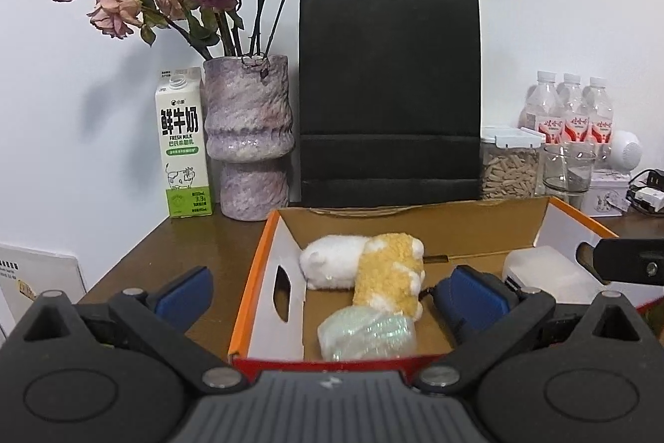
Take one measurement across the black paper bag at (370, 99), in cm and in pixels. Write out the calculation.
True size: about 25.4 cm
Opposite edges: (298, 99), (481, 99)
Size in the image = 481 - 298 = 183 px
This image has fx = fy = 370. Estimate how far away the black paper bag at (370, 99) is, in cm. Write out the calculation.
Distance from the camera = focal length * true size / size in the image = 370 * 25.4 / 183 = 51.4 cm
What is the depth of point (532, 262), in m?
0.312
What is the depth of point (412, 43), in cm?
47.9
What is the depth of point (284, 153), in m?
0.532
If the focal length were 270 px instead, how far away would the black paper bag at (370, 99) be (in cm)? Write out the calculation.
Distance from the camera = focal length * true size / size in the image = 270 * 25.4 / 183 = 37.5 cm
